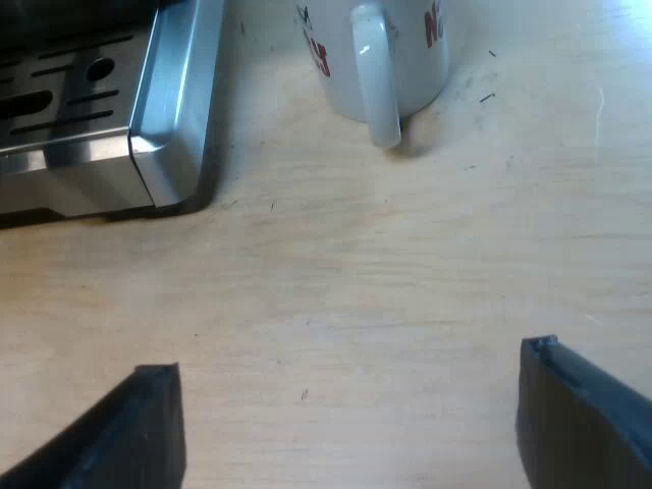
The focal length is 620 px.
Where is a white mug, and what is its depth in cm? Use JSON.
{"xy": [382, 51], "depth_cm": 30.2}
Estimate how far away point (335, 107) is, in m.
0.386
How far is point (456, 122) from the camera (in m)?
0.364
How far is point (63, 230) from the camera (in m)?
0.390
